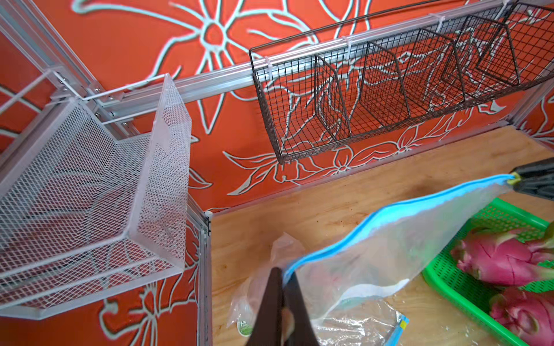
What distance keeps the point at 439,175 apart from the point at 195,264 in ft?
2.538

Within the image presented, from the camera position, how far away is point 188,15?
28.4cm

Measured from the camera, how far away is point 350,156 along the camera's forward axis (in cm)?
64.1

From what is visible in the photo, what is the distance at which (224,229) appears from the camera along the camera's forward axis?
23.42 inches

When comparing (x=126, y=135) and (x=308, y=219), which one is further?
(x=308, y=219)

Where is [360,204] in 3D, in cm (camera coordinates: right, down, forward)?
(24.1, 10.5, 58.3)

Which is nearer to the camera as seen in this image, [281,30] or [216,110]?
[281,30]

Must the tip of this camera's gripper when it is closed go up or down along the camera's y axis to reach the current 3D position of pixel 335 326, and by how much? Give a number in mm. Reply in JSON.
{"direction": "down", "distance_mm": 271}

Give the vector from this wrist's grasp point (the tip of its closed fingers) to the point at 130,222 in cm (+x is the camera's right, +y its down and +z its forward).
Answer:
(-10.5, -1.4, 4.1)

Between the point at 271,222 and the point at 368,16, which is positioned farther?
the point at 271,222

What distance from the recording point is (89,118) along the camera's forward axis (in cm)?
28.7

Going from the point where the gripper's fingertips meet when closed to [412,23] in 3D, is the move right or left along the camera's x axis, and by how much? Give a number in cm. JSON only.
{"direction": "right", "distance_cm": 26.0}

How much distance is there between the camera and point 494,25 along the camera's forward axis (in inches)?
16.90

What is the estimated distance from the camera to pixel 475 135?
0.688 m

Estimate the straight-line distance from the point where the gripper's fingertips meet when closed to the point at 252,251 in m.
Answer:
0.484

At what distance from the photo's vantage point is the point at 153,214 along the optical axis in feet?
0.556

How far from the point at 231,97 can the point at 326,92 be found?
218mm

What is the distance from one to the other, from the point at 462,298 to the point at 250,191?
53.0 cm

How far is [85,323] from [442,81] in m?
0.840

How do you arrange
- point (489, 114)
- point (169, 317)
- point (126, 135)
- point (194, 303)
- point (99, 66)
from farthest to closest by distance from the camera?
point (489, 114), point (194, 303), point (169, 317), point (126, 135), point (99, 66)

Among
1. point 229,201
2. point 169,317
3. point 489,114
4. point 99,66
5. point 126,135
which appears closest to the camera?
point 99,66

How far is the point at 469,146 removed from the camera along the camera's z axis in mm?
659

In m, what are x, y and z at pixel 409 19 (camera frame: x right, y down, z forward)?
(0.256, -0.275, 0.383)

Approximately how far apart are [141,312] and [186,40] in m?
0.427

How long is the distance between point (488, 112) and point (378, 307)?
0.755 meters

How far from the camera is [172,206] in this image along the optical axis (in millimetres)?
204

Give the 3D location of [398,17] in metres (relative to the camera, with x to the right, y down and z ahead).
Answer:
(0.229, -0.272, 0.376)
